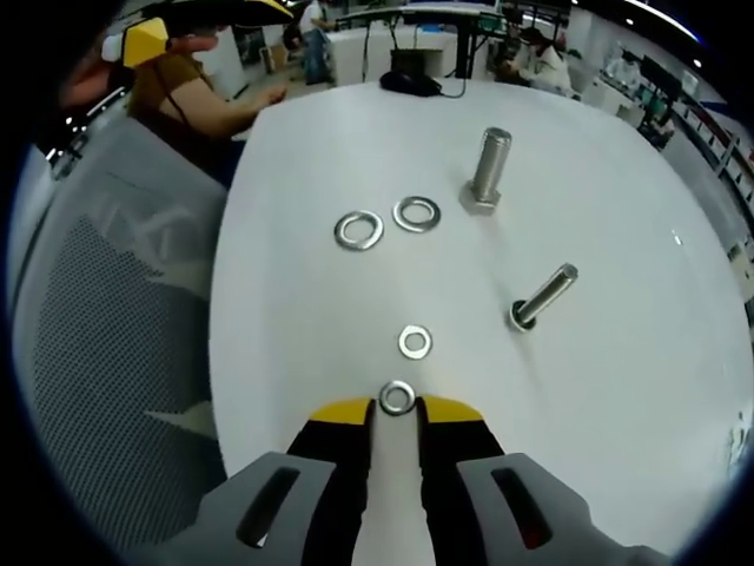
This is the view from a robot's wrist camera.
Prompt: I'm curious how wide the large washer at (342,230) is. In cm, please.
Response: Approximately 3.5 centimetres.

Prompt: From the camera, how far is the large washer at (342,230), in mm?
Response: Approximately 177 millimetres.

